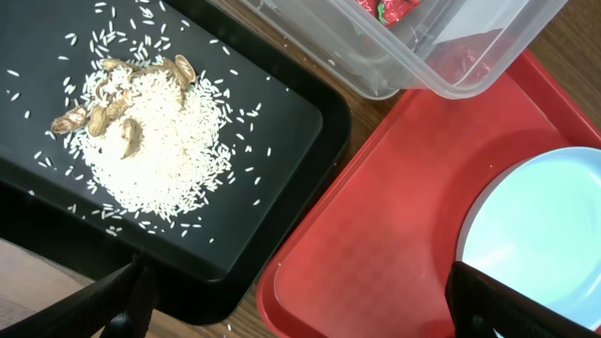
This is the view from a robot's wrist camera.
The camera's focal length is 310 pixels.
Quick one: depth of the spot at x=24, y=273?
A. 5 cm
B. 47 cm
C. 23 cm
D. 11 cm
C
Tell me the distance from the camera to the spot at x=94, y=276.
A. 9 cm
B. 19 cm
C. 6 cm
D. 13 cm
B
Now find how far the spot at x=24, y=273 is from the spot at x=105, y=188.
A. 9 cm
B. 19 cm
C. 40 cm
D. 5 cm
A
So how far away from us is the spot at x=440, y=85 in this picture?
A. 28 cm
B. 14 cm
B
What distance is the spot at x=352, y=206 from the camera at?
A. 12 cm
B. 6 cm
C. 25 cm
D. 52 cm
C
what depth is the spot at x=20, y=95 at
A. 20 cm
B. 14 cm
A
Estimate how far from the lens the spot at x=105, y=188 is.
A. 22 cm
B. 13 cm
A
